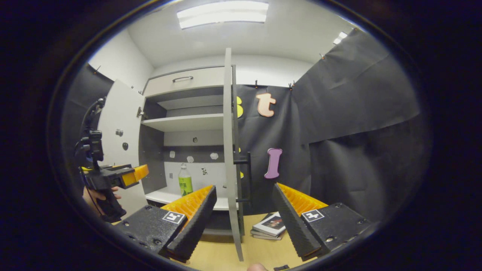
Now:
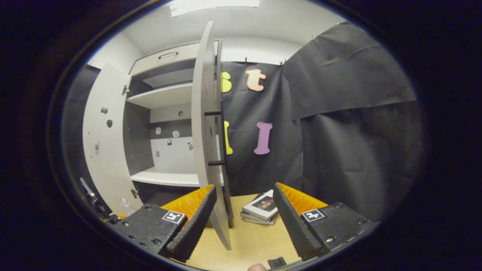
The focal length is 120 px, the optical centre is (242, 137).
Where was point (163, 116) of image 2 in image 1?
[177, 141]
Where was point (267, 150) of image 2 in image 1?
[277, 175]
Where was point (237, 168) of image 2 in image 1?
[248, 191]
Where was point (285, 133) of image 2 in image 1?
[294, 157]
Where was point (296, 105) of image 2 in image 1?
[305, 130]
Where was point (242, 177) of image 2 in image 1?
[253, 199]
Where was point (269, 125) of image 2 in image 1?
[279, 151]
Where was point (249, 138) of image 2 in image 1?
[259, 163]
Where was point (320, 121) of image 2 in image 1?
[328, 146]
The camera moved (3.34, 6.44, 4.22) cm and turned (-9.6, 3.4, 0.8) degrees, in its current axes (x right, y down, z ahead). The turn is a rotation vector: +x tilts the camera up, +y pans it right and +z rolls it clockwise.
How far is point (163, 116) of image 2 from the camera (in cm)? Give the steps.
Same point in image 1: (177, 141)
Lens distortion: too large to triangulate
Depth ≈ 63.2 cm
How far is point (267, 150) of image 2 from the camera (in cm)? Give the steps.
Same point in image 1: (277, 175)
Lens distortion: too large to triangulate
Depth ≈ 96.5 cm
